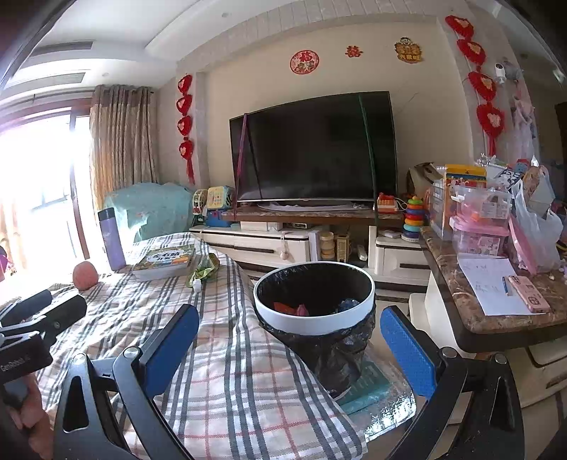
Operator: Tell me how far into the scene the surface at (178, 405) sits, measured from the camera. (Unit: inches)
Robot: 6.6 inches
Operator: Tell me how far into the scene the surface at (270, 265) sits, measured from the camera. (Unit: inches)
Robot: 58.3 inches
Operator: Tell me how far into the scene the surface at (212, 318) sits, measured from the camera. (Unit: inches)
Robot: 12.9 inches
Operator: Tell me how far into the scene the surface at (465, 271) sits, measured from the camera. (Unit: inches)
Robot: 17.1 inches
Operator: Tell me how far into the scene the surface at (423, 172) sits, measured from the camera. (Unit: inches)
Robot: 47.8 inches
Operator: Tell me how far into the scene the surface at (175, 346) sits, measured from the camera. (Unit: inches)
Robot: 3.1 inches
